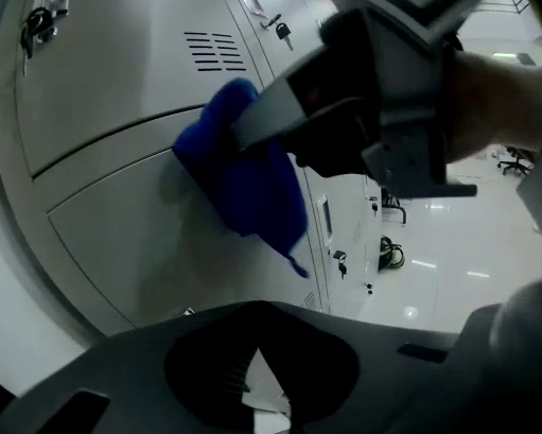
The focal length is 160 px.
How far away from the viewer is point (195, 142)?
12.2cm

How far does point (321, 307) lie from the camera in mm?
367

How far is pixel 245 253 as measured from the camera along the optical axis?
0.611 ft

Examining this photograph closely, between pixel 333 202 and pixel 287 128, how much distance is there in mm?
260

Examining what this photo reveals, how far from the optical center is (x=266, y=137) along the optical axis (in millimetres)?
115

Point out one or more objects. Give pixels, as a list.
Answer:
- locker doors (120,86)

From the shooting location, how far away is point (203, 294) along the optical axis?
152 mm

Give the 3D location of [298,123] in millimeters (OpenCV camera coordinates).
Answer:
(20, -65, 103)

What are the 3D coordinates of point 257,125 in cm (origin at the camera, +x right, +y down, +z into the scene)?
(-1.0, -7.1, 11.4)

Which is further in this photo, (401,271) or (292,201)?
(401,271)

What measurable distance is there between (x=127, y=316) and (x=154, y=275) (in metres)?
0.050

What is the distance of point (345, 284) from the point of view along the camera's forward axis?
46.9 centimetres

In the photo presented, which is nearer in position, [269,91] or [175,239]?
[269,91]

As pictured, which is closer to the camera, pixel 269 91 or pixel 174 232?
pixel 269 91

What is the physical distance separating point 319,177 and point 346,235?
20.6 cm

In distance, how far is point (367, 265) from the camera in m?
0.668

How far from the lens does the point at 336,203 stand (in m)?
0.346

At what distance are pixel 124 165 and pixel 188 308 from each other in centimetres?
14.8
